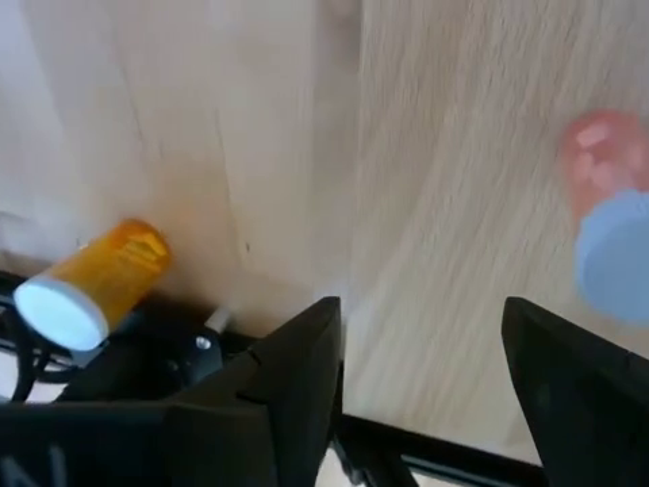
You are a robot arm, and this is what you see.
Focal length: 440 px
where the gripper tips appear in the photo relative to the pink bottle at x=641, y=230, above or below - Below
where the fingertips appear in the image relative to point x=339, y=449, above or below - Above
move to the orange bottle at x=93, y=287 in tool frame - Left 156 mm, then down 38 mm, then forward 102 mm
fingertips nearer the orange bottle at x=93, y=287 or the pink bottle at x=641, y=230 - The pink bottle
